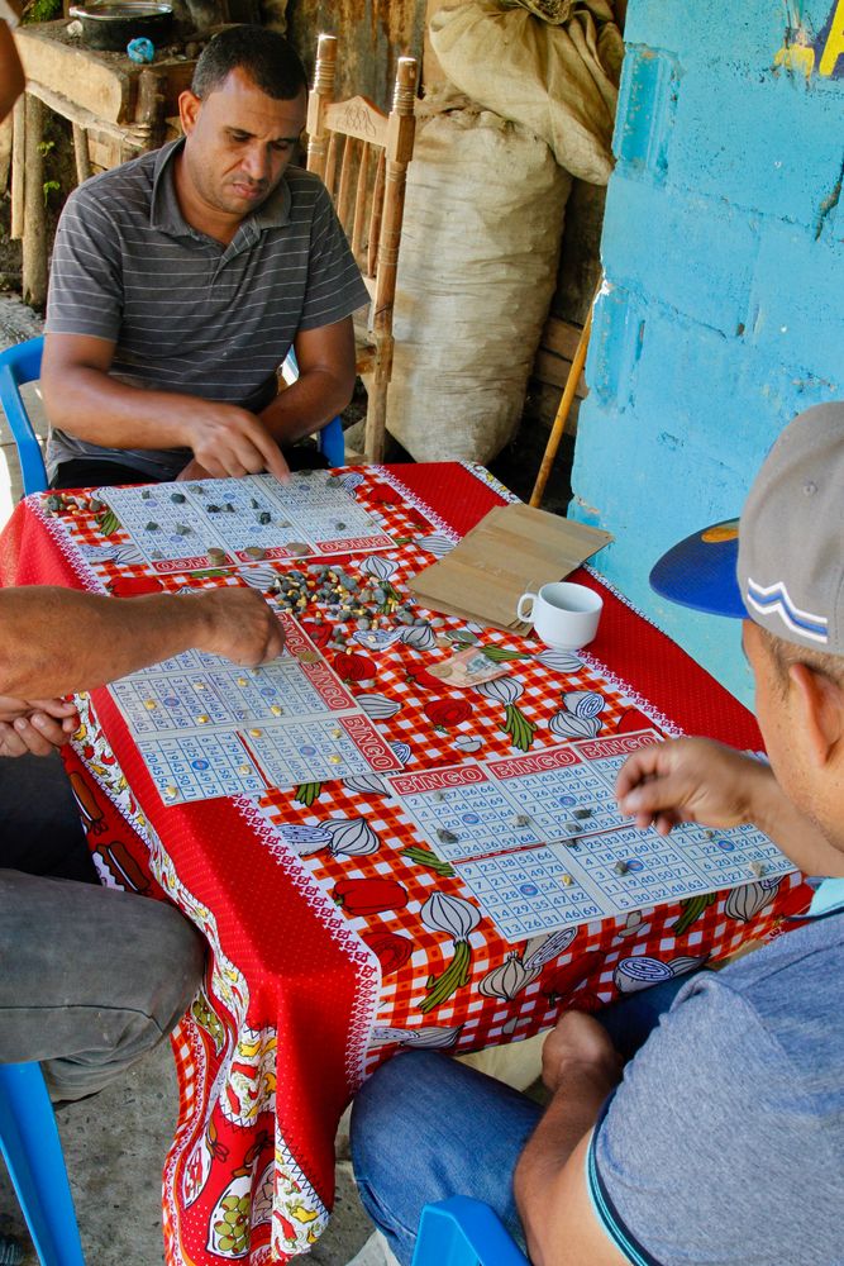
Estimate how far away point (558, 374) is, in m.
4.895
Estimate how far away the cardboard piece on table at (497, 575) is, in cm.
218.2
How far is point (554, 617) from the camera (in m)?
1.969
